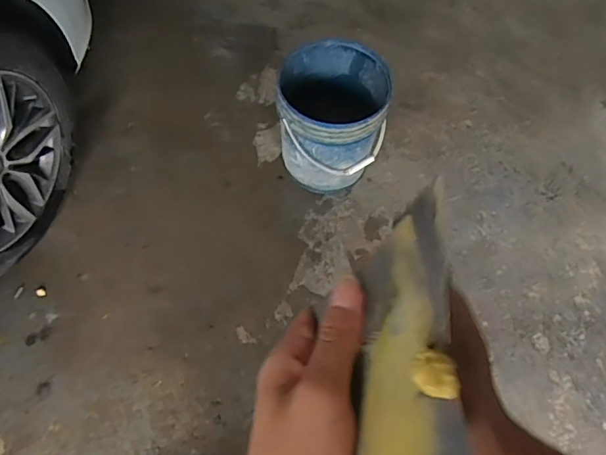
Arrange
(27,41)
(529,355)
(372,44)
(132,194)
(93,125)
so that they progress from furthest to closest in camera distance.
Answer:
(372,44) > (93,125) > (132,194) > (529,355) > (27,41)

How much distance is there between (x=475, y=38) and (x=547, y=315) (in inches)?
38.79

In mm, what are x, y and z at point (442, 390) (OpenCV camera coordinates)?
(53, 62, 194)

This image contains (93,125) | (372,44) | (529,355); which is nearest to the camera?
(529,355)

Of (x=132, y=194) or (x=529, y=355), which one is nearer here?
(x=529, y=355)

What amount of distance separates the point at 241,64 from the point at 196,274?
30.94 inches

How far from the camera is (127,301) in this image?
131.5 centimetres

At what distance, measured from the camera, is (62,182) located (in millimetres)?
1396

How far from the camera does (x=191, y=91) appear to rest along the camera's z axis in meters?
1.684

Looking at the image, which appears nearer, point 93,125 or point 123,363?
point 123,363

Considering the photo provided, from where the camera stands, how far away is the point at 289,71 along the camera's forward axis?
1.372 m

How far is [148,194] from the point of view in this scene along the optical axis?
4.752 ft

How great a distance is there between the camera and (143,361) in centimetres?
126.2

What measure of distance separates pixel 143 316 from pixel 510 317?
96.8cm

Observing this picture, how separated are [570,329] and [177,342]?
3.353 feet

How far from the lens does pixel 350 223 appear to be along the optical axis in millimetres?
1449

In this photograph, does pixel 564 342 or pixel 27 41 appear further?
pixel 564 342

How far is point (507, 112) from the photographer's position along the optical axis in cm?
169.5

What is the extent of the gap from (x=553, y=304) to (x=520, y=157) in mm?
488

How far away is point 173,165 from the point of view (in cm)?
151.7

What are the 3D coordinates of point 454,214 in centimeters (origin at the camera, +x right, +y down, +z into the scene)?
(46.3, -3.9, 154.6)

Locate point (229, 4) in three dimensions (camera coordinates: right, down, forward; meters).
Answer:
(-0.270, -0.814, 1.852)

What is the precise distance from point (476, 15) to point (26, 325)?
171.5 centimetres
